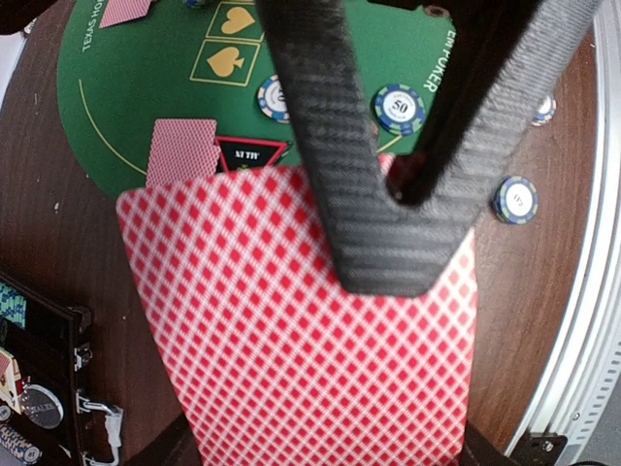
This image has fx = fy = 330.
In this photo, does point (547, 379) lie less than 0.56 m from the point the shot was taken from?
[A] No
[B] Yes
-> [B]
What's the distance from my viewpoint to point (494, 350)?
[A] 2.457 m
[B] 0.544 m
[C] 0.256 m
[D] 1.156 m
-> [C]
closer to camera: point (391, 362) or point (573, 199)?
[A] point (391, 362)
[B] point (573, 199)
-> [A]
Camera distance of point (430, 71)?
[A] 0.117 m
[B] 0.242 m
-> [B]
